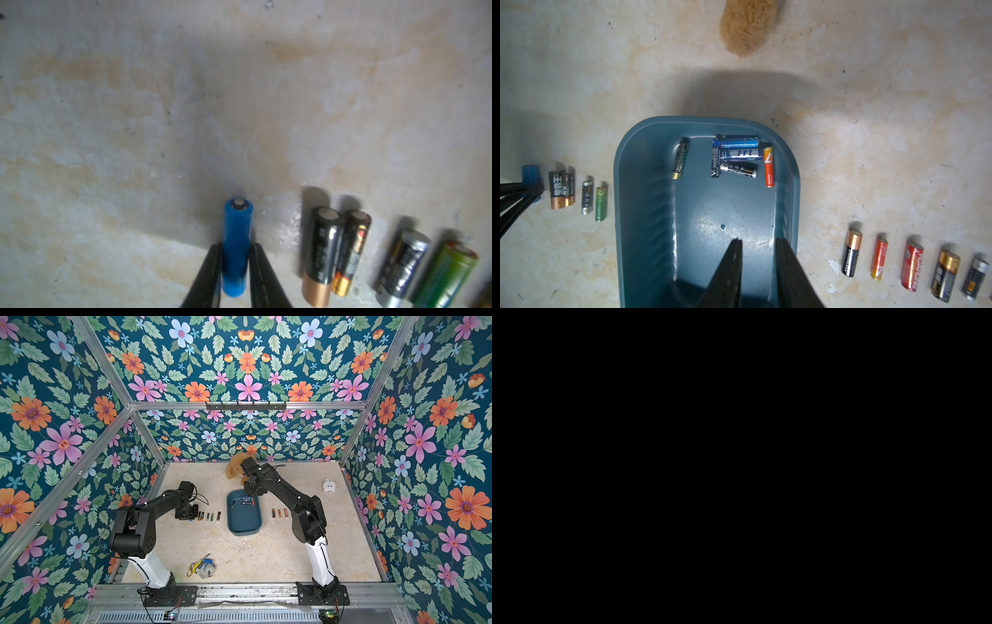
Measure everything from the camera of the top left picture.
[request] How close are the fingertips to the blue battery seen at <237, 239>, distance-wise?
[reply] 20 millimeters
